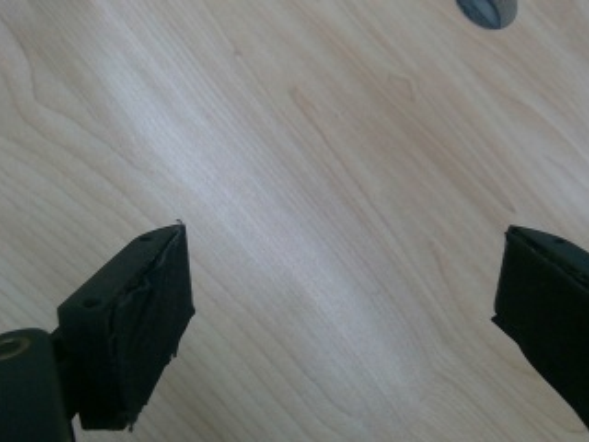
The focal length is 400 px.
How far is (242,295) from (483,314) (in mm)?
137

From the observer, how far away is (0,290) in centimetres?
17.8

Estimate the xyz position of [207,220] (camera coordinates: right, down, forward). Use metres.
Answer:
(-0.044, 0.000, 0.202)

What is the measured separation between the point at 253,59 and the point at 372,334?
0.536ft

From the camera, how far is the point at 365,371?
0.20 metres

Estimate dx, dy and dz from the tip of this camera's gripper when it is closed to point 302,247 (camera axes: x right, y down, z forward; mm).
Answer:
(-8, 8, 98)

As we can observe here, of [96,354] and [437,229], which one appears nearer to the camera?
[96,354]

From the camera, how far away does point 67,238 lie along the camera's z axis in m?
0.19

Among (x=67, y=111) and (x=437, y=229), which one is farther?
(x=437, y=229)

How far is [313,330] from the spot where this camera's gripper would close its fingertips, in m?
0.10

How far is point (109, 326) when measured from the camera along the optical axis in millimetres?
63

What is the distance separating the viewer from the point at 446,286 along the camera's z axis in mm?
222

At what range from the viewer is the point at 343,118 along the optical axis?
0.749 ft

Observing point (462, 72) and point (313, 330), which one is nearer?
point (313, 330)

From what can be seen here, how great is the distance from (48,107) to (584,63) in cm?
34.1

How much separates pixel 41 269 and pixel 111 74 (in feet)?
0.33

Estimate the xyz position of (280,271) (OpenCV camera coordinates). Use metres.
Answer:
(-0.007, 0.026, 0.205)

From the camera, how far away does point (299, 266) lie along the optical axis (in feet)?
0.68

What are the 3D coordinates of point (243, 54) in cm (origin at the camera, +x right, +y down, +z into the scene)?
(-2.8, -9.3, 22.3)

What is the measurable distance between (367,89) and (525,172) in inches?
4.52

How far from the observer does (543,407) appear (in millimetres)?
221

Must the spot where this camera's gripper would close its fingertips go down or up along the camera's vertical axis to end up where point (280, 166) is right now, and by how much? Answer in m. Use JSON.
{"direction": "up", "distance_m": 0.036}

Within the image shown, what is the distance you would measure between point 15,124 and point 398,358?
22.2cm

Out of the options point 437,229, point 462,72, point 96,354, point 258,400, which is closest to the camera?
point 96,354

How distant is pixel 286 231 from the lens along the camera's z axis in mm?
209

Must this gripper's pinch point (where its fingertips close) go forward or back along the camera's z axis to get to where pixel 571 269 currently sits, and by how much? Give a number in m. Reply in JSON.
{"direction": "back", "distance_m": 0.040}

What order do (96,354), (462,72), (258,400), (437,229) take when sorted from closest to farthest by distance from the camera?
(96,354) < (258,400) < (437,229) < (462,72)
